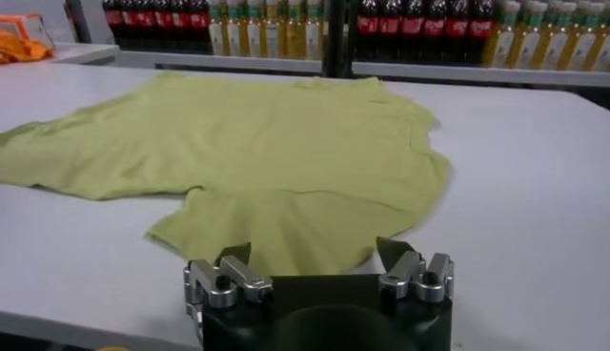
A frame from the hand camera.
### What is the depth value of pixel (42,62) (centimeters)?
79.5 cm.

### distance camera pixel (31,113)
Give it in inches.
19.1 in.

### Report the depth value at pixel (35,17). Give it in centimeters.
89.1 cm.

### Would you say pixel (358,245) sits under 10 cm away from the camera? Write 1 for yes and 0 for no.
0

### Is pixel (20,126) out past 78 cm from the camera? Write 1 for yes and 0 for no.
0

